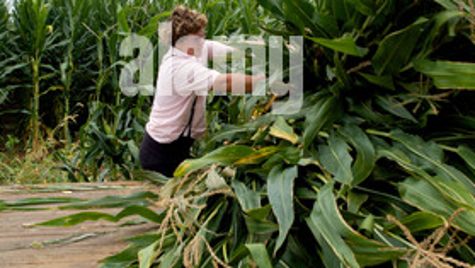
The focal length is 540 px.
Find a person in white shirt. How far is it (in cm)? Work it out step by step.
Position in the image: (184, 93)
Edge pixels: (160, 173), (205, 16)
Apparent size = √((205 - 160)² + (173 - 16)²) = 163 px
Actual size ≈ 108.6 cm
Depth = focal length × actual size / apparent size = 540 × 108.6 / 163 = 359.8 cm
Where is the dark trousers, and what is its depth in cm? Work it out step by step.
Position in the image: (164, 154)
Edge pixels: (140, 157), (189, 149)
Apparent size = √((189 - 140)² + (157 - 149)²) = 50 px
Actual size ≈ 34.3 cm
Depth = focal length × actual size / apparent size = 540 × 34.3 / 50 = 370.4 cm
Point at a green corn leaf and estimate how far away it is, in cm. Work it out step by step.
Position in the image: (104, 217)
Edge pixels: (34, 224), (162, 214)
Apparent size = √((162 - 34)² + (224 - 214)²) = 128 px
Actual size ≈ 57.8 cm
Depth = focal length × actual size / apparent size = 540 × 57.8 / 128 = 243.8 cm
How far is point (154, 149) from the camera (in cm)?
366.6
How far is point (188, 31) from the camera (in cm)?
356.8
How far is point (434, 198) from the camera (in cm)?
191.5
